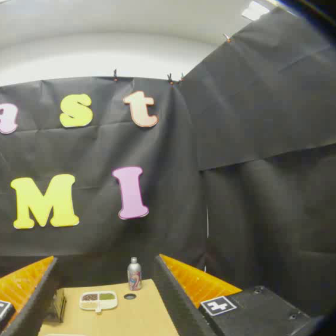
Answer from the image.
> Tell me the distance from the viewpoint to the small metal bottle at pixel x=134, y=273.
Approx. 75.1 centimetres.
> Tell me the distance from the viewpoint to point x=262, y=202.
Approx. 93.2 centimetres.
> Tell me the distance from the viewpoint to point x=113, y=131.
Approx. 116.5 centimetres.
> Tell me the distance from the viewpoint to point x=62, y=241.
Approx. 80.6 centimetres.
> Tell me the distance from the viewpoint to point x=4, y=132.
Approx. 80.0 centimetres.
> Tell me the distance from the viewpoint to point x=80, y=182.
Approx. 96.2 centimetres.
